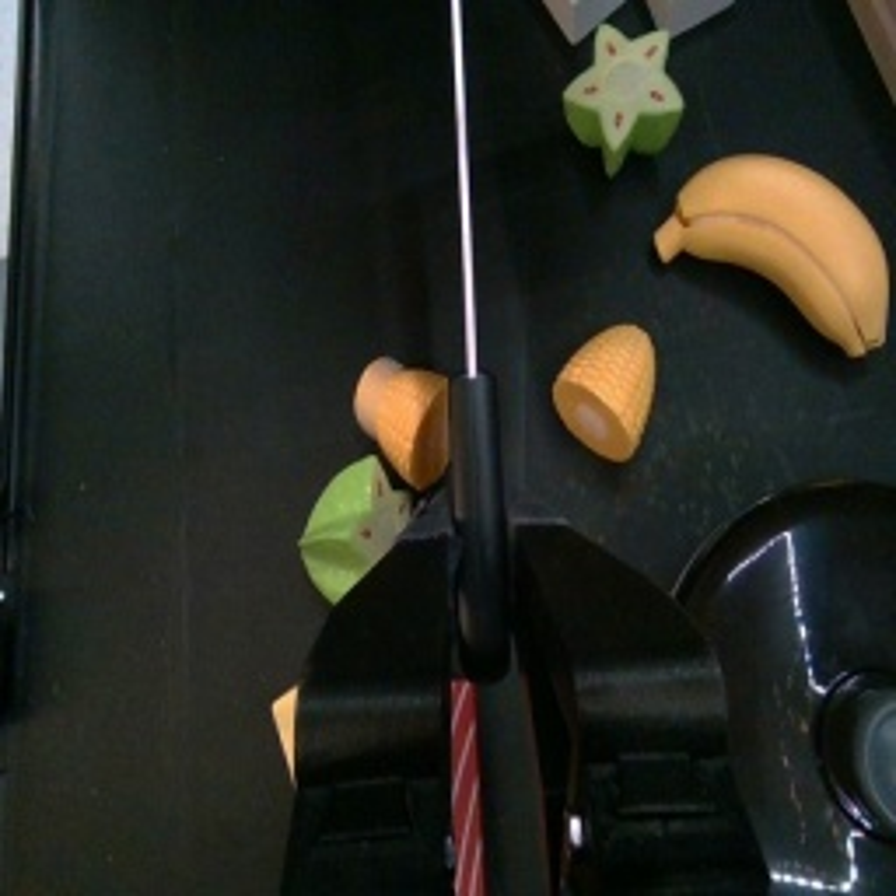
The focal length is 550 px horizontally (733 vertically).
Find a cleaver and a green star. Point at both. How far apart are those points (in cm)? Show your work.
Cleaver: pixel (481, 519), depth ≈ 11.5 cm
Green star: pixel (624, 96), depth ≈ 23.4 cm
Difference in the image plane ≈ 14.2 cm
Depth difference = 23.4 - 11.5 = 11.9 cm
Total distance = √(difference in the image plane² + depth difference²) = √(14.2² + 11.9²) = 18.5 cm
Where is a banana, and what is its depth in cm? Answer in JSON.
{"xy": [789, 243], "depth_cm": 21.3}
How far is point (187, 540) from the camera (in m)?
0.268
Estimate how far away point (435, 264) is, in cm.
27.1
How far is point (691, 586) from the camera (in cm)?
16.8
